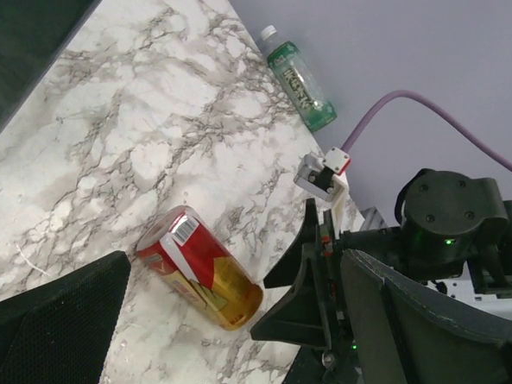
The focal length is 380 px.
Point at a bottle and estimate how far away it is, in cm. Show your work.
Pixel: (316, 110)
Edge pixels: (265, 27), (325, 125)
Span in the image = √((325 - 265)² + (125 - 27)²) = 115 px
Actual span ≈ 21.9 cm
Distance from the camera = focal length · actual span / span in the image = 380 · 21.9 / 115 = 72.4 cm
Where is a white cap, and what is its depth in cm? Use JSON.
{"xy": [270, 30], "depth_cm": 71.2}
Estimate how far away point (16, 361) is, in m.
0.08
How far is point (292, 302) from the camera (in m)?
0.34
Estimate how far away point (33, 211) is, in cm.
34.7
